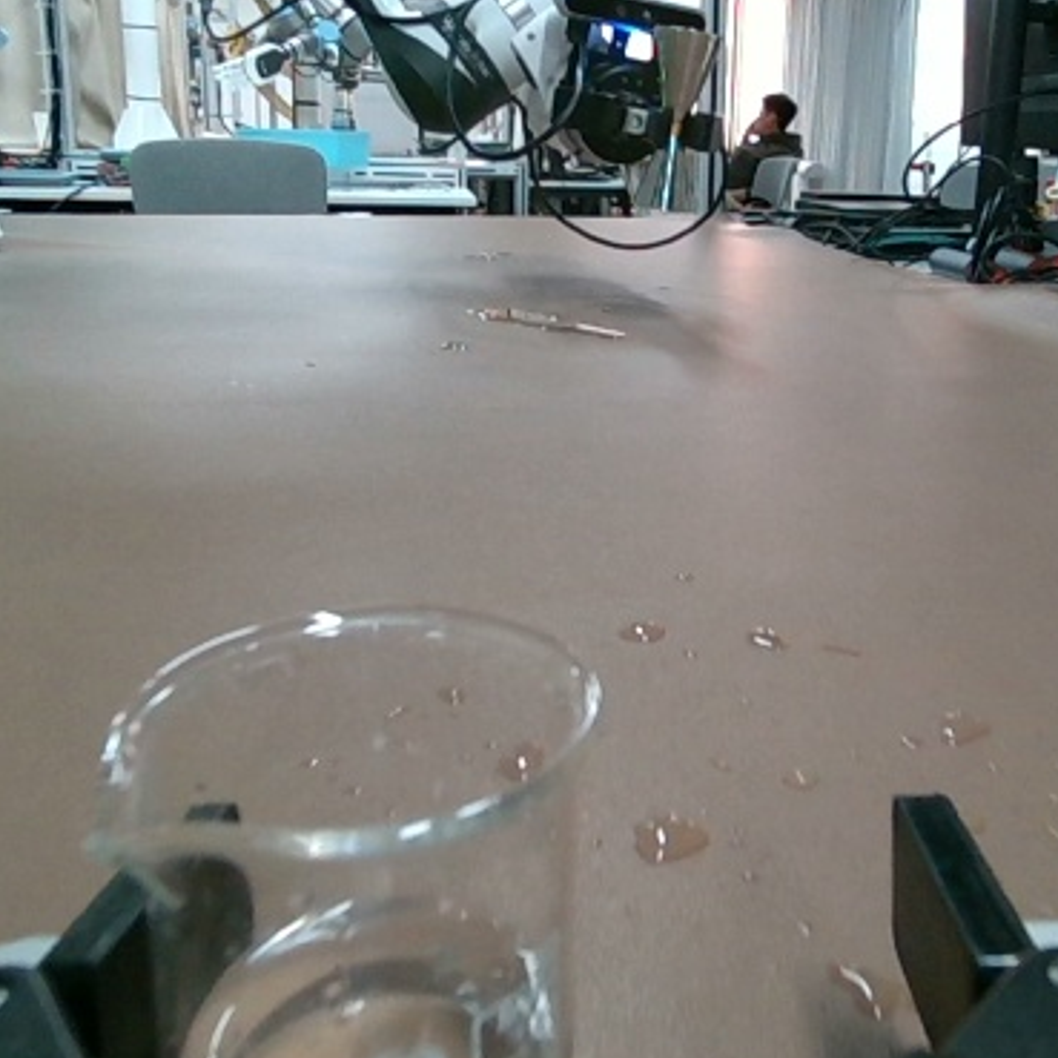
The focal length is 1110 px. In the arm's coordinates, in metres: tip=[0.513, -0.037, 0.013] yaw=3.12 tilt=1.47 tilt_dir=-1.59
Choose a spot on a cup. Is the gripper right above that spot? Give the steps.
Cup: pixel (339, 789)
Where the gripper would land: (565, 953)
Error right in the image ≈ -0.045 m
Error up in the image ≈ 0.041 m
Image right, in the arm's axes = (cos(yaw), sin(yaw)) = (cos(3.12), sin(3.12)) = (-1.000, 0.022)
Image up, in the arm's axes = (-sin(yaw), cos(yaw)) = (-0.022, -1.000)
Move = error right * image right + error up * image up = -0.045 * (-1.000, 0.022) + 0.041 * (-0.022, -1.000) = (0.044, -0.042) m
Target = tip + move = (0.513, -0.037) + (0.044, -0.042) = (0.557, -0.079) m
Distance to move = sqrt(0.044^2 + (-0.042)^2) = 0.061 m
Lined up (within 0.02 m)? 0.061 >= 0.02, so no
